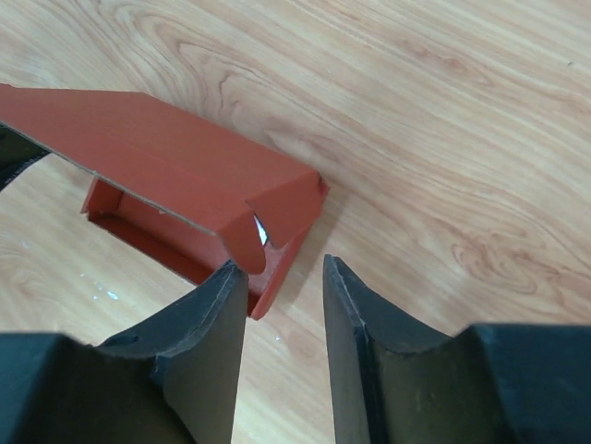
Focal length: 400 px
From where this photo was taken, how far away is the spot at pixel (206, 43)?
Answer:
24.7 cm
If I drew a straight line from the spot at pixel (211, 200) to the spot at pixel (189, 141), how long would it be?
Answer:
5.7 cm
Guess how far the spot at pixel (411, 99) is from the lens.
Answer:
22.2 cm
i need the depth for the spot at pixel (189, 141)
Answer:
17.9 cm
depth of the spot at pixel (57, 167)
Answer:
27.0 cm
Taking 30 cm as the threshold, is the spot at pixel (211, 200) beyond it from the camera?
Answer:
no
